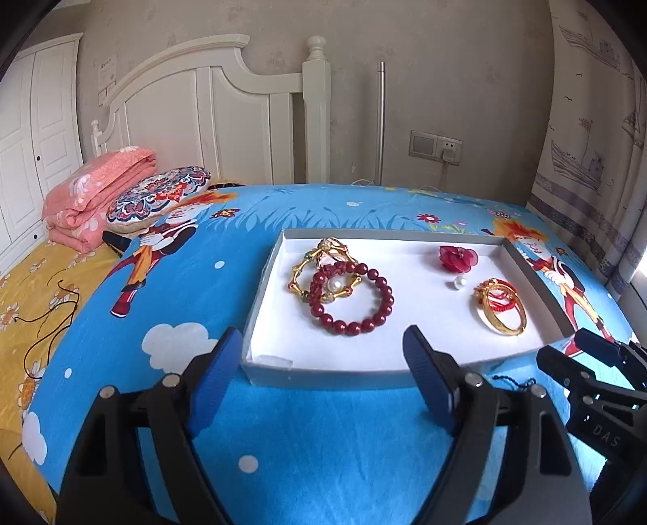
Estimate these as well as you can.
Which of the white headboard located at 210,121 or the pearl located at 460,283 is the shorter distance from the camera? Answer: pearl
For this image, determine the depth of point 180,402. Give it in centimeters. Number only. Answer: 6.3
Out of point 208,162 and point 303,59, which one is the farther away? Answer: point 208,162
